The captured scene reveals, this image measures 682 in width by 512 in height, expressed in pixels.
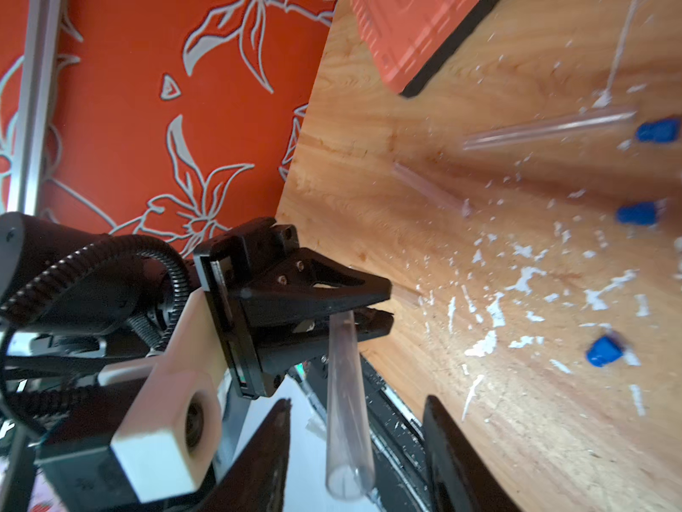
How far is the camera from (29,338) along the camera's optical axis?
20.9 cm

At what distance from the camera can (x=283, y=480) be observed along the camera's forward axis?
0.289 feet

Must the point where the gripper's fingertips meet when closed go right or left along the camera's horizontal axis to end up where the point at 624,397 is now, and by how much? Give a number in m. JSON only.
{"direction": "right", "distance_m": 0.201}

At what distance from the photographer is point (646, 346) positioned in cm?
19.3

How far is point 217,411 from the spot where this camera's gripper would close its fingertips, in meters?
0.06

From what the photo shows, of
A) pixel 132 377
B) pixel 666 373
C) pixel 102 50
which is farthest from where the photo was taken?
pixel 102 50

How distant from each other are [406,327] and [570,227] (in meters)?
0.20

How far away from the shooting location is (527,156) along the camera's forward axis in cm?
27.2

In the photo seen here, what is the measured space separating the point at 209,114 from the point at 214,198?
166mm

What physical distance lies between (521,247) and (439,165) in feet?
0.47

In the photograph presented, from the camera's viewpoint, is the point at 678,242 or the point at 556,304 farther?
the point at 556,304

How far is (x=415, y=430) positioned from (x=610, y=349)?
0.22 m

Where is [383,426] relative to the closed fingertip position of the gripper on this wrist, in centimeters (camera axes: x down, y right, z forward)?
(15.6, 5.0, 27.6)

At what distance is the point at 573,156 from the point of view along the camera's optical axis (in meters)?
0.24

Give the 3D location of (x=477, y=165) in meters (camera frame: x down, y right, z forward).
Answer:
(-0.096, 0.155, 0.314)

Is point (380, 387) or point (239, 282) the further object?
point (380, 387)

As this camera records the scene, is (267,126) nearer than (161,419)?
No

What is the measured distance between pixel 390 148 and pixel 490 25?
178 mm

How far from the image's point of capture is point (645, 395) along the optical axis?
0.19 meters

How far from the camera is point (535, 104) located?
272 millimetres

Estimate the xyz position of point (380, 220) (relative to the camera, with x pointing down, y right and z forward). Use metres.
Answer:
(-0.050, 0.060, 0.428)

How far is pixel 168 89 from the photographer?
0.57m

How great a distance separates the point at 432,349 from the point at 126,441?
0.29 m

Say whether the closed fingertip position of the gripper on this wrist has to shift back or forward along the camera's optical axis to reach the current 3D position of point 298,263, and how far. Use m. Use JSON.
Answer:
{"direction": "forward", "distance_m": 0.085}

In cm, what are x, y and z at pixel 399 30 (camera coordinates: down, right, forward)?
(-27.5, 7.7, 36.4)

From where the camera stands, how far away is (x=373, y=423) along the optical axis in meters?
0.39

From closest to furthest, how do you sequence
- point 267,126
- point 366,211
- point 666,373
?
point 666,373 < point 366,211 < point 267,126
